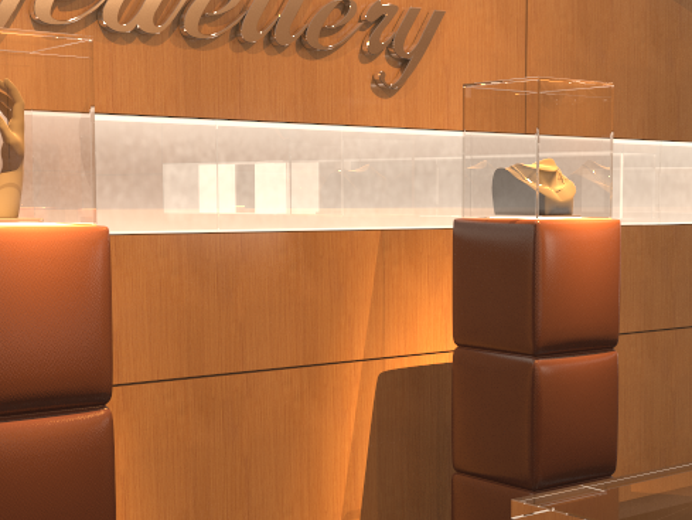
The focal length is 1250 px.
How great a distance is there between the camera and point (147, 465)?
4415mm

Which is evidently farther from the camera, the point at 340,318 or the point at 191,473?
the point at 340,318

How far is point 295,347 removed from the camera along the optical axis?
4.77m

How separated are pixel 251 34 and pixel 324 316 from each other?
1094 millimetres

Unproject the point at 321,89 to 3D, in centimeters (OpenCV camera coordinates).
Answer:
(-9, -64, 480)

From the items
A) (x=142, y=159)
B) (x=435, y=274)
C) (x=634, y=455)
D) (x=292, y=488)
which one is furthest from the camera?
(x=634, y=455)

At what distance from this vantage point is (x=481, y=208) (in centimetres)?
466

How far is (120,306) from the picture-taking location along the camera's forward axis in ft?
14.2

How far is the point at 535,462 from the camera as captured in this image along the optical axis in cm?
445

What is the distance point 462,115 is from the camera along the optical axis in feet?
17.2

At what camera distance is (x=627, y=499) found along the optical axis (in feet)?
4.72

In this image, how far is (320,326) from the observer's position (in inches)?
191

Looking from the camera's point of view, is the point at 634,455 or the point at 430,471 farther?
the point at 634,455

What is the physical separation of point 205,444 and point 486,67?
1.99 metres

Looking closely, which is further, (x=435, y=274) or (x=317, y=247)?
(x=435, y=274)

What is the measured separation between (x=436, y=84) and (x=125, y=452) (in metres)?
1.95

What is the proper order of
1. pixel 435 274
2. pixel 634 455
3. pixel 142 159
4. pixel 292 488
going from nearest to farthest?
pixel 142 159 → pixel 292 488 → pixel 435 274 → pixel 634 455

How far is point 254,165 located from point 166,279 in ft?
1.80

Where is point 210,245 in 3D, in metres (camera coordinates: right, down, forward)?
(-0.48, -0.05, 4.53)

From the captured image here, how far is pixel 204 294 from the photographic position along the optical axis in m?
4.53

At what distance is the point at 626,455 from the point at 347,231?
2006mm

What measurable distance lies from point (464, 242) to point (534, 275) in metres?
0.37

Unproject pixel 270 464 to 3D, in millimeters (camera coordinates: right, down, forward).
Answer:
(-282, 769, 4723)
